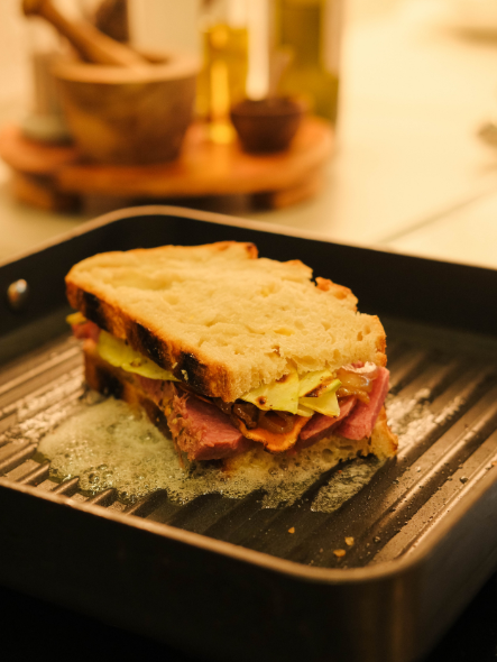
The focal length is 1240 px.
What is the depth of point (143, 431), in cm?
51.1
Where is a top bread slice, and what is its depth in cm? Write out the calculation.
Location: (223, 313)
Edges: (66, 286), (385, 342)
Size in the image = √((385 - 66)² + (342 - 286)²) = 324 px
Physical size ≈ 13.5 cm
Depth = focal length × physical size / size in the image = 1240 × 13.5 / 324 = 51.7 cm
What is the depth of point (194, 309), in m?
0.523
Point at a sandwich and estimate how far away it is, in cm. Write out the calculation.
Location: (232, 351)
Edges: (66, 291), (383, 403)
Size in the image = √((383 - 66)² + (403 - 291)²) = 336 px
Physical size ≈ 13.5 cm
Depth = focal length × physical size / size in the image = 1240 × 13.5 / 336 = 49.8 cm
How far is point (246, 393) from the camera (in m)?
0.476
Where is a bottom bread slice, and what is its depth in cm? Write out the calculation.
Location: (252, 451)
Edges: (86, 382), (392, 456)
Size in the image = √((392 - 86)² + (456 - 382)²) = 315 px
Physical size ≈ 12.9 cm
Depth = focal length × physical size / size in the image = 1240 × 12.9 / 315 = 50.8 cm
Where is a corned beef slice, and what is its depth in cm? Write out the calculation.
Location: (204, 430)
Edges: (172, 407), (239, 452)
Size in the image = √((239 - 172)² + (452 - 407)²) = 81 px
Physical size ≈ 3.1 cm
Depth = focal length × physical size / size in the image = 1240 × 3.1 / 81 = 47.5 cm
